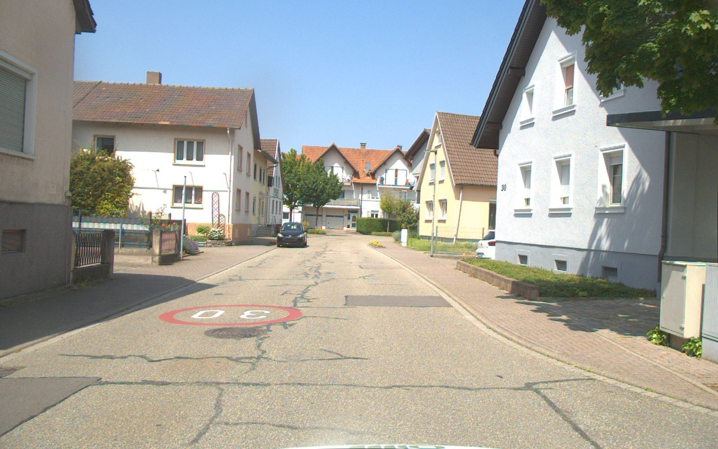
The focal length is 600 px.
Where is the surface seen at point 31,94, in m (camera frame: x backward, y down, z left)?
(-10.83, -2.16, 5.97)

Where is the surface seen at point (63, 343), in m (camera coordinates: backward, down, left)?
(-7.83, 1.52, 3.91)

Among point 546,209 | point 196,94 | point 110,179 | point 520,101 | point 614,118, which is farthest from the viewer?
point 196,94

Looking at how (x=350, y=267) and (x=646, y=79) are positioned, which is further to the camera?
(x=350, y=267)

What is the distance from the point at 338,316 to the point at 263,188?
144 feet

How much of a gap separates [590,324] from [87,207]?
91.3 feet

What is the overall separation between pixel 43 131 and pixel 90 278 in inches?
140

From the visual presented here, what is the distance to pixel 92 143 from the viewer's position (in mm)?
33770

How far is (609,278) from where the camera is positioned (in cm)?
1489

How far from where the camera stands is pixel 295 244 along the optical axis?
1435 inches

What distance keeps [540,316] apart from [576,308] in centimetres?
137

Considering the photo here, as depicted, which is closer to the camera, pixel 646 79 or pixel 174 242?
pixel 646 79

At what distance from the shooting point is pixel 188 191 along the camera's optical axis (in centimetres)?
3434

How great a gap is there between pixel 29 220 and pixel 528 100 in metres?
14.8

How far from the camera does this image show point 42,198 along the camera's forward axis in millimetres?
11263

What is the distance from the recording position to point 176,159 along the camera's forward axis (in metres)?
34.0

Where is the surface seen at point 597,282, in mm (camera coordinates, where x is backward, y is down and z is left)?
(-13349, 1294, -5132)

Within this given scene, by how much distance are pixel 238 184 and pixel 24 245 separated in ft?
82.1

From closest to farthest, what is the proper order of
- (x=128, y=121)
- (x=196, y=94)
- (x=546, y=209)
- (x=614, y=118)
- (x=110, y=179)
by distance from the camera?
1. (x=614, y=118)
2. (x=546, y=209)
3. (x=110, y=179)
4. (x=128, y=121)
5. (x=196, y=94)

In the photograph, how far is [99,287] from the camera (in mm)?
12988

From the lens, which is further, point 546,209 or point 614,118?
point 546,209

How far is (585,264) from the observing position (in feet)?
52.7

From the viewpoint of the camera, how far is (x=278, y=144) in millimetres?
59766
